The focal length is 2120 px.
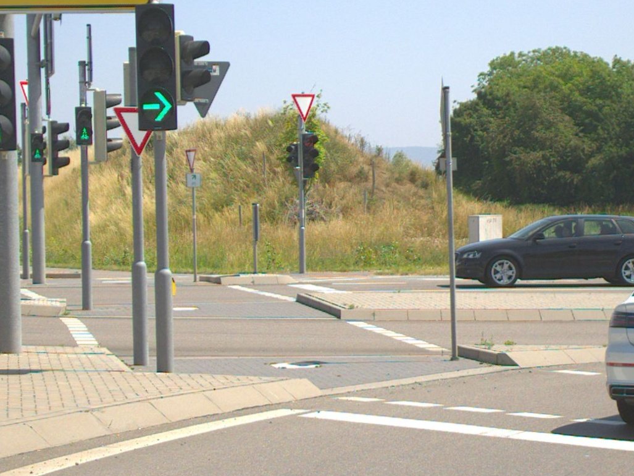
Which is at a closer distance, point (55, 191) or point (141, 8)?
point (141, 8)

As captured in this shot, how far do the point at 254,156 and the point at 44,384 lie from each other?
58497 millimetres

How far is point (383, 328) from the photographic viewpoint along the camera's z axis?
95.7 feet

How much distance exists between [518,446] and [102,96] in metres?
19.9

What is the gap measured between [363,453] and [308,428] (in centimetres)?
180

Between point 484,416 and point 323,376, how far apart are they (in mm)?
4190

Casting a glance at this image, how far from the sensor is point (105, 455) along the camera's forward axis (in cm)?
1370

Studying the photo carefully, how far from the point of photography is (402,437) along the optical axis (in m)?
15.1

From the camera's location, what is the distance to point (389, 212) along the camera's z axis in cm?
6667

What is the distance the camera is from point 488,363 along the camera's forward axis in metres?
22.5

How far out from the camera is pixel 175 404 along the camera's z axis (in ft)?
53.0

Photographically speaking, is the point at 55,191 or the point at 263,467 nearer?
the point at 263,467

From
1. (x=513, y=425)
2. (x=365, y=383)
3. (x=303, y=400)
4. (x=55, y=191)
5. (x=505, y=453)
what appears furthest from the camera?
(x=55, y=191)

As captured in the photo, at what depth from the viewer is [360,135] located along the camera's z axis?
75.9 m

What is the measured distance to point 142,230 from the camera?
76207mm

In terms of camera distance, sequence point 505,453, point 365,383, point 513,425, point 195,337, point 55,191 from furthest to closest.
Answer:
1. point 55,191
2. point 195,337
3. point 365,383
4. point 513,425
5. point 505,453

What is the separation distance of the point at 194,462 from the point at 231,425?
2.59m

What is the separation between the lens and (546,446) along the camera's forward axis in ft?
48.7

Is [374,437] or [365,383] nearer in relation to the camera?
[374,437]

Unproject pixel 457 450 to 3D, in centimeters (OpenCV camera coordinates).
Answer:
(96, 144, 1436)

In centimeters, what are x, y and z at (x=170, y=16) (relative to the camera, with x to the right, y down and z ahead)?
(-150, -225, 2169)

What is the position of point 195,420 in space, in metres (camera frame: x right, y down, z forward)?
(-0.93, 1.38, 16.10)

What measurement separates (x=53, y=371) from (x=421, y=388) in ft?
11.3
